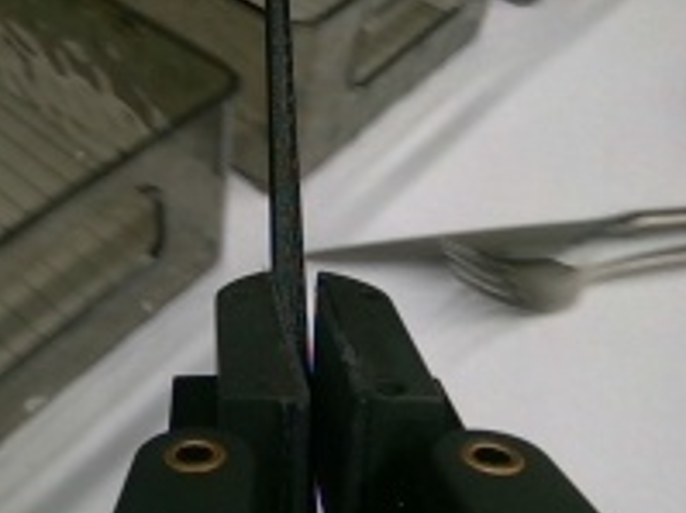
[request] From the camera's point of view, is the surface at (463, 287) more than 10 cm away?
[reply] yes
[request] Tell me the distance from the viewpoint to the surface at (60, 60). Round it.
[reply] 26 cm
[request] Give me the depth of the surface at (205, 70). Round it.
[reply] 21 cm
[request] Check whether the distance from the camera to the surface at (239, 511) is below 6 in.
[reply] yes
